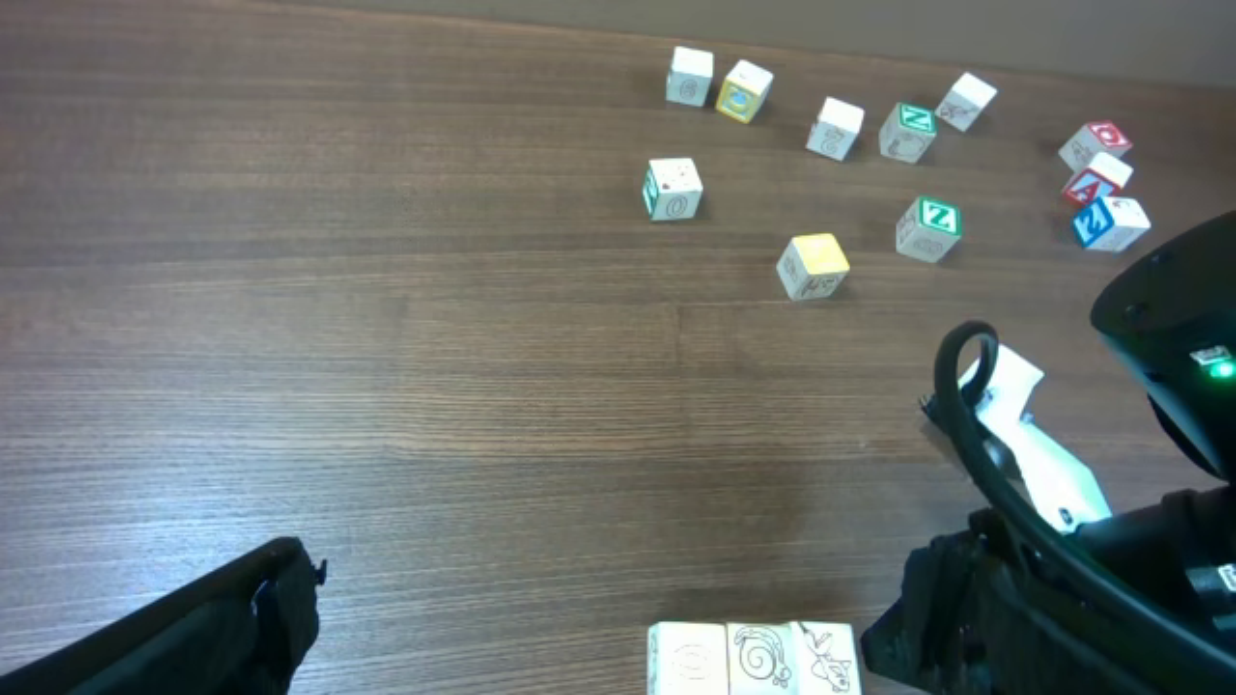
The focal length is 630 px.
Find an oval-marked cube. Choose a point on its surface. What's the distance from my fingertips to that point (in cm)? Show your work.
Where the fingertips would meet: at (614, 571), depth ≈ 9.5 cm
Oval-marked cube: at (929, 224), depth ≈ 42.3 cm
Forward = object depth - fingertip depth = 42.3 - 9.5 = 32.8 cm
Right of the fingertips ≈ 21.1 cm
Down from the fingertips ≈ -11.8 cm
Total distance = √(forward² + right² + down²) = √(32.8² + 21.1² + (-11.8)²) = 40.7 cm
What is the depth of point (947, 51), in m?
0.57
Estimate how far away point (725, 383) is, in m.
0.37
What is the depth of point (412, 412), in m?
0.34
